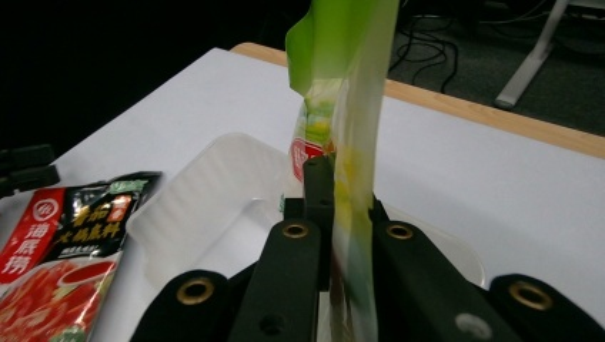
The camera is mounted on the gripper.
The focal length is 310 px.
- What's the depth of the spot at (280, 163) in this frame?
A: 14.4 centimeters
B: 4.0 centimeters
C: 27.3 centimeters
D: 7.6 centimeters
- C
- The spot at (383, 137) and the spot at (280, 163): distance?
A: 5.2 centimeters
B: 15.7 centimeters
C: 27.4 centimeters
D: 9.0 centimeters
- B
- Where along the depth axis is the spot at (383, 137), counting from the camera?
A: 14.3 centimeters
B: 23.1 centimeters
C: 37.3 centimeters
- C
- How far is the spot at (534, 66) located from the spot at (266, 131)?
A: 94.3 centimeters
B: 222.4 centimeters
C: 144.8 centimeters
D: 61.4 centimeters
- C
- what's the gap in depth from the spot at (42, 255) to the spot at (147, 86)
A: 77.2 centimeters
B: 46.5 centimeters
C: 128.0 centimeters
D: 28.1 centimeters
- B
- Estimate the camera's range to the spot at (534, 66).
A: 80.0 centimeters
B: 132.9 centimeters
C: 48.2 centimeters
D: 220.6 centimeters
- B
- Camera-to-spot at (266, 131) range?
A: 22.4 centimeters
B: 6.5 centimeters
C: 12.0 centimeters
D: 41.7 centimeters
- D
